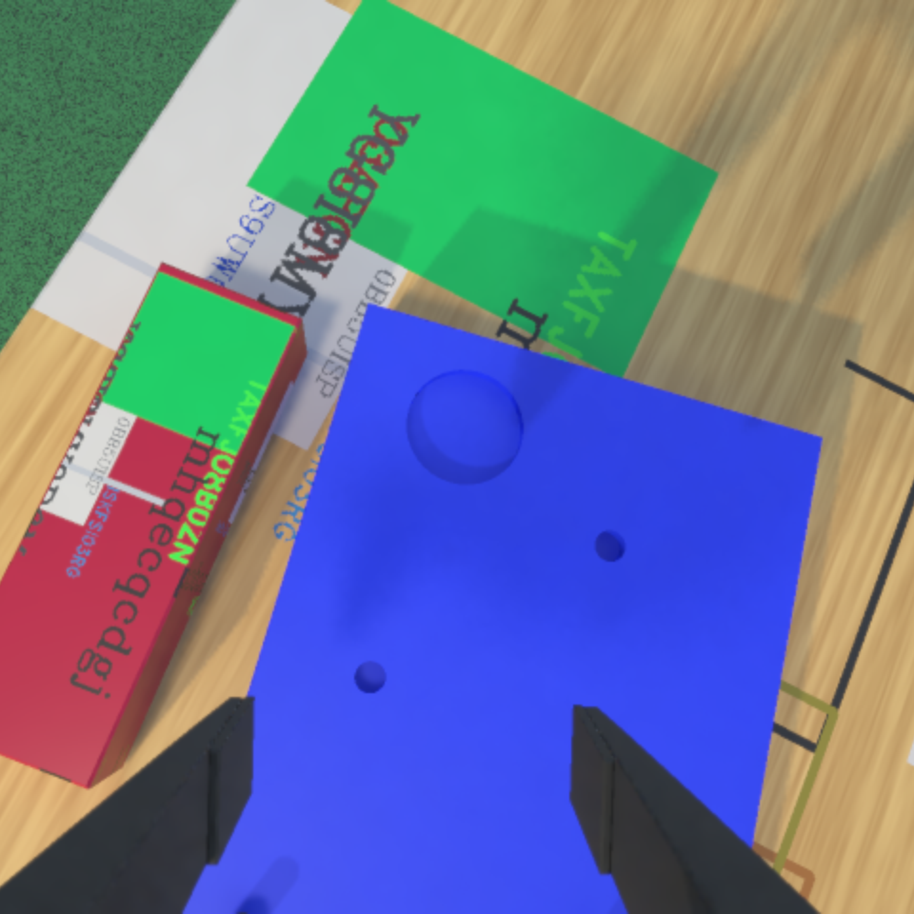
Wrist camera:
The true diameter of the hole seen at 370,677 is 0.007 m.
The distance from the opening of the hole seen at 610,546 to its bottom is 0.005 m.
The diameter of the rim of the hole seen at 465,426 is 0.030 m.
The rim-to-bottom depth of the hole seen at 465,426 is 0.004 m.
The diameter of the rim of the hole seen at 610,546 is 0.008 m.
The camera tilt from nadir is 14 deg.
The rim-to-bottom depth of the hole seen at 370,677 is 0.005 m.
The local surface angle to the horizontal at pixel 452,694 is 0 deg.
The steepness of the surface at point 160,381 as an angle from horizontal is 0 deg.
